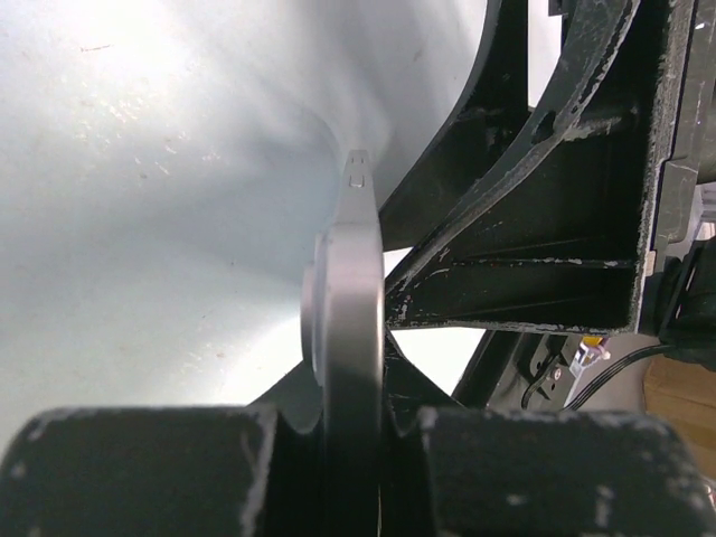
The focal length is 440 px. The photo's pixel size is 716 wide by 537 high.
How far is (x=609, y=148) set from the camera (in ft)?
0.379

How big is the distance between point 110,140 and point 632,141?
0.487 feet

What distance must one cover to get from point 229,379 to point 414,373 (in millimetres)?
104

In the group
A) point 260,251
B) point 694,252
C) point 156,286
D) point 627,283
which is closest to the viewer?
point 627,283

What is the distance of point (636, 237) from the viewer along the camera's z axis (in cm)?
11.6

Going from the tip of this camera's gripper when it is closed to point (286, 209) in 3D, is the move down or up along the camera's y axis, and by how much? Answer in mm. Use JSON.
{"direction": "up", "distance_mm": 43}

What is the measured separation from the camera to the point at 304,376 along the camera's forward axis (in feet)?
0.311

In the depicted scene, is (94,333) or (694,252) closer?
(94,333)

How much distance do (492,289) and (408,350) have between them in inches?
4.40

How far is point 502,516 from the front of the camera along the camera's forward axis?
29 millimetres

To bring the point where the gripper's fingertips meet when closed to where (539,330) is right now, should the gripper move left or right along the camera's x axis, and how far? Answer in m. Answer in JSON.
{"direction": "right", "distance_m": 0.059}

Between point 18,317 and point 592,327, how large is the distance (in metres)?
0.171

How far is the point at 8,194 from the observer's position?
12.0 cm

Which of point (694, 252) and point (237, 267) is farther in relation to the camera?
point (694, 252)

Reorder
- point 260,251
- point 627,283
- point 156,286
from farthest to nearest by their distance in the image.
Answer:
point 260,251 → point 156,286 → point 627,283

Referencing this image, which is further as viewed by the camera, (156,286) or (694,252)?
(694,252)

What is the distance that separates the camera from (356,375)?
0.067 meters

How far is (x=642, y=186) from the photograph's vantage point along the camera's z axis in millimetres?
110

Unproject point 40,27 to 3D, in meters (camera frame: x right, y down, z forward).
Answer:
(-0.088, -0.067, 0.119)

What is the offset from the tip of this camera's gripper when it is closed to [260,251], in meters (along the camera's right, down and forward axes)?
(-0.039, -0.026, 0.024)

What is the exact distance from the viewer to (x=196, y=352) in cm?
16.4

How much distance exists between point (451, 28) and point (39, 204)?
7.88 inches

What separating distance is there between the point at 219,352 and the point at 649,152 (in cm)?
15.4

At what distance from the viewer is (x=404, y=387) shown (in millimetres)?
87

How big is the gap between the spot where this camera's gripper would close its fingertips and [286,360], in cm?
5.7

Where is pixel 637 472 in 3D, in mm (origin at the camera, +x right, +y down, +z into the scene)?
(20, 14, 31)

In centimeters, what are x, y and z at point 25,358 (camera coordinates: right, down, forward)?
(-10.0, 2.6, 12.9)
